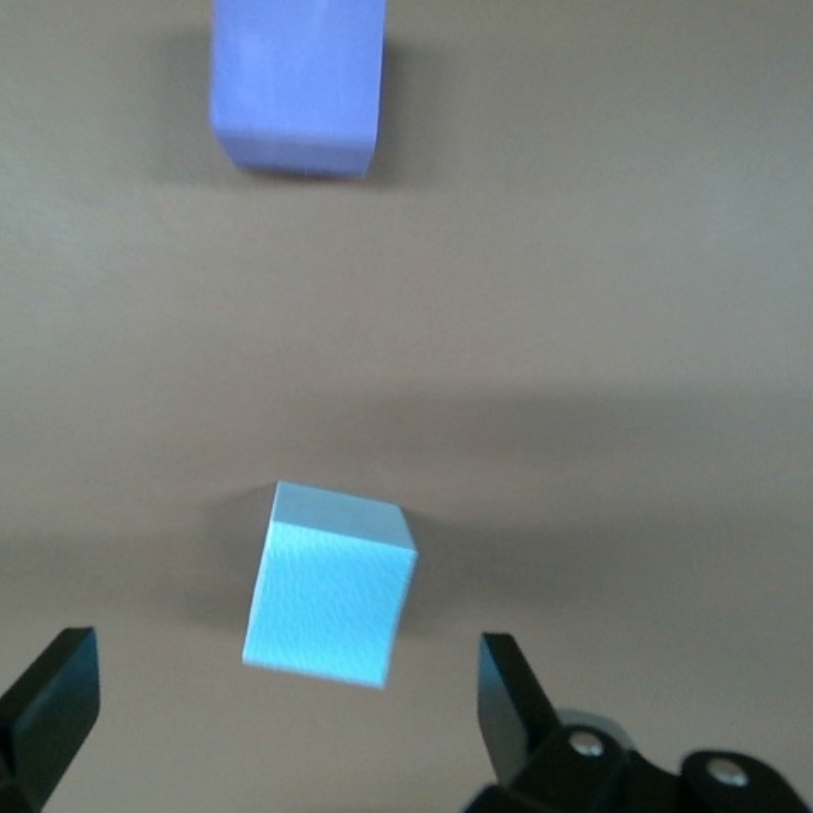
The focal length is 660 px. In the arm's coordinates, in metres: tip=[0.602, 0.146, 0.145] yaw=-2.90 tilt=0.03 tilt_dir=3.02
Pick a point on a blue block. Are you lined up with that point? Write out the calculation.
Blue block: pixel (339, 558)
Where the gripper would land: (301, 532)
Error right in the picture ≈ 0.015 m
Error up in the picture ≈ -0.012 m
Picture right, in the arm's axes = (cos(yaw), sin(yaw)) = (cos(-2.90), sin(-2.90)) = (-0.971, -0.239)
Picture up, in the arm's axes = (-sin(yaw), cos(yaw)) = (0.239, -0.971)
Move = error right * picture right + error up * picture up = 0.015 * (-0.971, -0.239) + (-0.012) * (0.239, -0.971) = (-0.017, 0.008) m
New position = tip + move = (0.602, 0.146) + (-0.017, 0.008) = (0.585, 0.154) m
Distance to move = sqrt((-0.017)^2 + 0.008^2) = 0.019 m
Lined up (within 0.02 m)? 0.019 < 0.02, so yes
